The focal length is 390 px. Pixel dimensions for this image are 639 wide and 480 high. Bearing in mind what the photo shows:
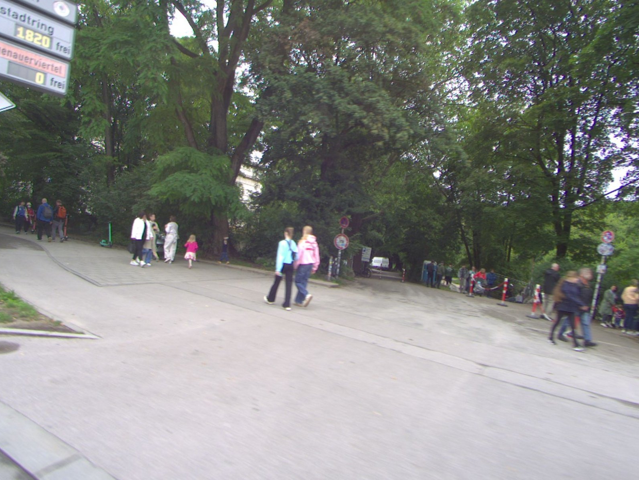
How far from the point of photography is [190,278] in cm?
1121

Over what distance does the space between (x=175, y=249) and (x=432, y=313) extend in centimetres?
909

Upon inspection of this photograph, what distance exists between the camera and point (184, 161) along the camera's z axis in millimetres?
14005

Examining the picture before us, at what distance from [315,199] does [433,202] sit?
99.3ft

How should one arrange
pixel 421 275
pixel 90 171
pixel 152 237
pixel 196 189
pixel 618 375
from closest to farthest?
1. pixel 618 375
2. pixel 152 237
3. pixel 196 189
4. pixel 90 171
5. pixel 421 275

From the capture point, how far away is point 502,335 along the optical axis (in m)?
8.52

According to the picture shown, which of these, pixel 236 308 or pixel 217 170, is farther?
pixel 217 170

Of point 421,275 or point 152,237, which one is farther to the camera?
point 421,275

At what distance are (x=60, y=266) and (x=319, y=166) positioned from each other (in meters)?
8.16

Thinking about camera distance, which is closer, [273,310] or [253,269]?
[273,310]

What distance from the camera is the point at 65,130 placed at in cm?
2438

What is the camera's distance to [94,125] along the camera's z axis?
13.0 m

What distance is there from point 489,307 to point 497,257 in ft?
107

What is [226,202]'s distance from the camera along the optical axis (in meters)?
14.9

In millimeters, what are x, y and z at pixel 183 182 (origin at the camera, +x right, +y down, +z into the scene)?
(-4609, -1866, 13272)

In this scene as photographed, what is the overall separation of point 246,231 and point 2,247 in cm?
902

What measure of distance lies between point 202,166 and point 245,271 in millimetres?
4044

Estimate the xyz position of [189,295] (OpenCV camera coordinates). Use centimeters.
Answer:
(-284, 116, 850)

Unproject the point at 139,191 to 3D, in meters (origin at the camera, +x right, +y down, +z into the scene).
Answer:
(-8.76, -2.25, 18.83)

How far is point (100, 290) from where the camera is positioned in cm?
785

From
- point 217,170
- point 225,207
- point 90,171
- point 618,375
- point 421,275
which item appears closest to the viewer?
point 618,375

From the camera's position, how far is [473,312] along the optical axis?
1163 cm

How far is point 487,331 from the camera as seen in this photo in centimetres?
877
